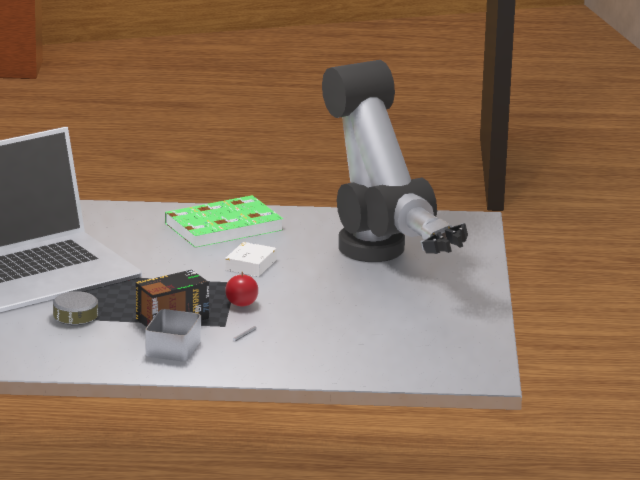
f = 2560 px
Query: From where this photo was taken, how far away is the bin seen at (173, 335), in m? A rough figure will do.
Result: 4.7 m
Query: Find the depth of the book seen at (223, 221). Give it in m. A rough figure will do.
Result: 5.2 m
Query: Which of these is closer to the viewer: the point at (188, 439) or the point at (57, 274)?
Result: The point at (57, 274)
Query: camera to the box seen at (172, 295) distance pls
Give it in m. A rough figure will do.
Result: 4.8 m
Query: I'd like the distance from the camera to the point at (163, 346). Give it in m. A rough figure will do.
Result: 4.7 m
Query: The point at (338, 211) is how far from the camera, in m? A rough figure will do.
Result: 5.2 m
